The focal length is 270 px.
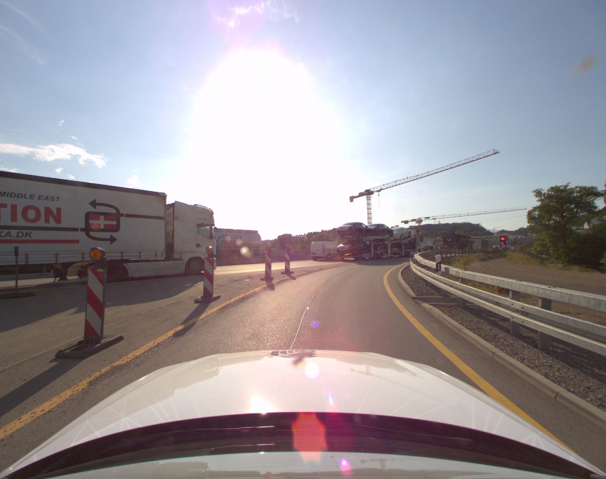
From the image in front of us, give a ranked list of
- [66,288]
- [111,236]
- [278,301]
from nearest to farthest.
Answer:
[278,301], [66,288], [111,236]

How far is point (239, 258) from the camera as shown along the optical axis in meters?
23.8

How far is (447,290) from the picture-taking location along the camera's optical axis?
6.84 meters

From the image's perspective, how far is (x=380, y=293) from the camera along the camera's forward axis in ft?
28.9

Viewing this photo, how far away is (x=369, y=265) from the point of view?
66.6 feet

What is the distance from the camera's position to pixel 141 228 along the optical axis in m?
12.0

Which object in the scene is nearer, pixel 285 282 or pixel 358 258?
pixel 285 282

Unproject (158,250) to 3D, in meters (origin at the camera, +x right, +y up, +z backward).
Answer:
(-6.79, -0.53, -12.56)

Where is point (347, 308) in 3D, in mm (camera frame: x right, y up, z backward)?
(1096, -1657, -6738)

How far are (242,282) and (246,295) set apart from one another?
3179 millimetres

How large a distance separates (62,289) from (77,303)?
3507 mm

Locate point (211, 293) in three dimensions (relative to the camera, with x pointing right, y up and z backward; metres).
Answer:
(-2.61, -1.51, -7.66)

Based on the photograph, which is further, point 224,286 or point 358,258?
point 358,258

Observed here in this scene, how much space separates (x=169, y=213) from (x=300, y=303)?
904 centimetres

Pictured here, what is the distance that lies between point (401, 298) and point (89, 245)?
11.7 metres

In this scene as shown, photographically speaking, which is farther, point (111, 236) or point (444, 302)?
point (111, 236)

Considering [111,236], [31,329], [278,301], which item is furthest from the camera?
[111,236]

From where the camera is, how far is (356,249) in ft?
88.8

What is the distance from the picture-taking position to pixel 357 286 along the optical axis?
1012 centimetres

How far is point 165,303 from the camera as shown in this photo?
7.21m

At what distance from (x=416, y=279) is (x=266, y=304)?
713 centimetres

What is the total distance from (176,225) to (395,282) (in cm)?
1049

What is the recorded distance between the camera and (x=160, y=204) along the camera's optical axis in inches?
500
